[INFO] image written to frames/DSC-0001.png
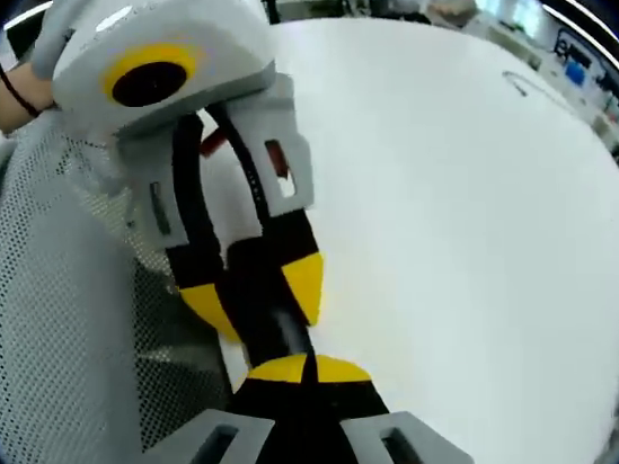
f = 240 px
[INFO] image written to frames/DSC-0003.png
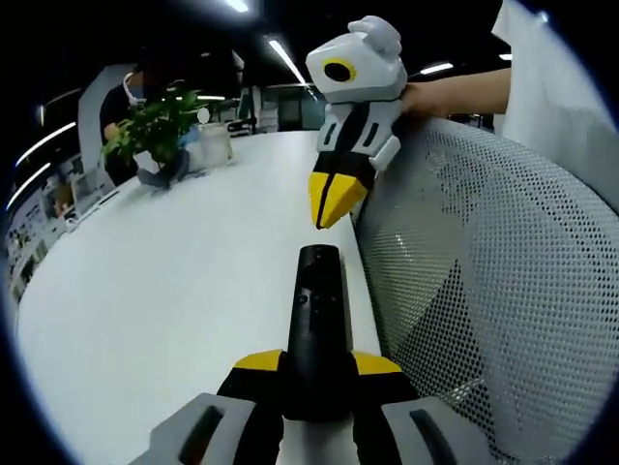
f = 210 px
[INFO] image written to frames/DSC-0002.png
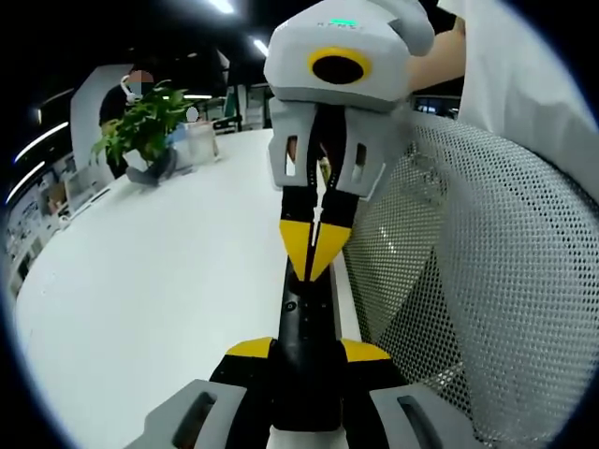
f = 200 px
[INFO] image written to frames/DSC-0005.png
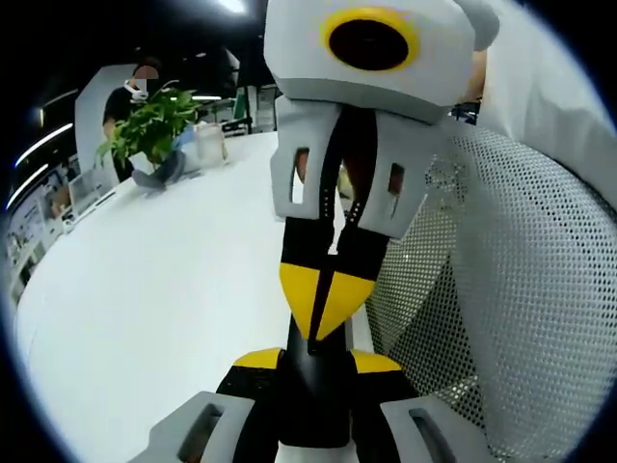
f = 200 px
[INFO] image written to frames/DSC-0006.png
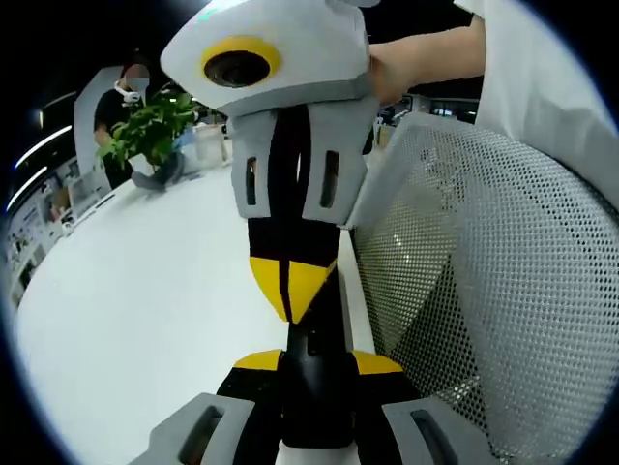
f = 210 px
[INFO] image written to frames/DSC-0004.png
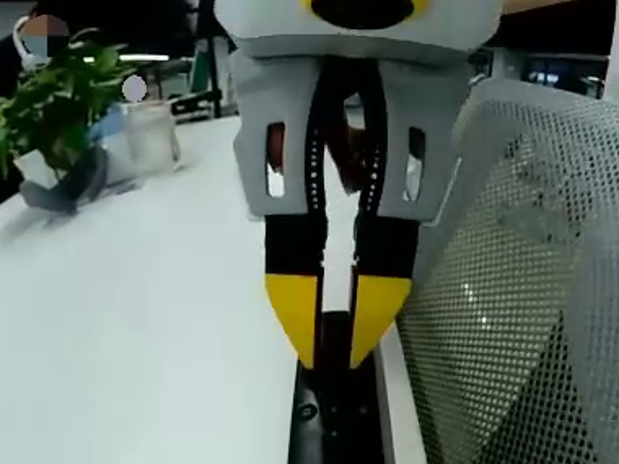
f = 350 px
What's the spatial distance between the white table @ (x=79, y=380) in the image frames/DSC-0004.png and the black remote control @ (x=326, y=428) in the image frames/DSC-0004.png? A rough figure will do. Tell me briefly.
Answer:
The distance is about 16 cm.
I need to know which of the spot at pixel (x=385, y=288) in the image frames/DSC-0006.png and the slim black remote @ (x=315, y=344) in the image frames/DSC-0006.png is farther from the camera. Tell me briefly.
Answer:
I think the spot at pixel (x=385, y=288) in the image frames/DSC-0006.png.
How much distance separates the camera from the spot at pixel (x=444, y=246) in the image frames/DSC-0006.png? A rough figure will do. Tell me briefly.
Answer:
Roughly 14 cm.
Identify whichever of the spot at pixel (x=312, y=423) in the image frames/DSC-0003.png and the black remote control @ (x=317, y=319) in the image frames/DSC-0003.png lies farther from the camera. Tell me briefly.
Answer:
The black remote control @ (x=317, y=319) in the image frames/DSC-0003.png is more distant.
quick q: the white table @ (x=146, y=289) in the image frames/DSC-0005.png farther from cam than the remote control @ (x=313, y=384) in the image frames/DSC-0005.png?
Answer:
yes
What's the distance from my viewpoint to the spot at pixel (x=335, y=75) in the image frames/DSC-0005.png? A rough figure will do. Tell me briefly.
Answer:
It's roughly 6 cm from the lens.
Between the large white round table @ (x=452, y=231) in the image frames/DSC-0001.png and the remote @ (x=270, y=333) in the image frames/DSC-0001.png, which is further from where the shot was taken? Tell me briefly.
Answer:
I think the large white round table.
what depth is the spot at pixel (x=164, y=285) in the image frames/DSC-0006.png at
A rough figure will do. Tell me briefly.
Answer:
The spot at pixel (x=164, y=285) in the image frames/DSC-0006.png sits about 17 cm away.
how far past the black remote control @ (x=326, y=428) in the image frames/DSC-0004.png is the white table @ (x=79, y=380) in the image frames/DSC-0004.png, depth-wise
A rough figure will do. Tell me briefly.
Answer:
The white table @ (x=79, y=380) in the image frames/DSC-0004.png is farther by 6 cm.
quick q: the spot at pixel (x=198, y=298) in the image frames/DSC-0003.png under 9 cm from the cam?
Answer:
no
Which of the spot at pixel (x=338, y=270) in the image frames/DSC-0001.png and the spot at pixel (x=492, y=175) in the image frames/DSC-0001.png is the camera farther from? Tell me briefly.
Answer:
The spot at pixel (x=492, y=175) in the image frames/DSC-0001.png, it's more distant.
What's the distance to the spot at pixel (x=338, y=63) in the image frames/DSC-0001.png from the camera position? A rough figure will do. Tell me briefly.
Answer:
30 cm or so.
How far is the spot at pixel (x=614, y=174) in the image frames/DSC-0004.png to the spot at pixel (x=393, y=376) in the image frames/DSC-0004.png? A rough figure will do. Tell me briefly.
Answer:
Somewhere around 15 cm.
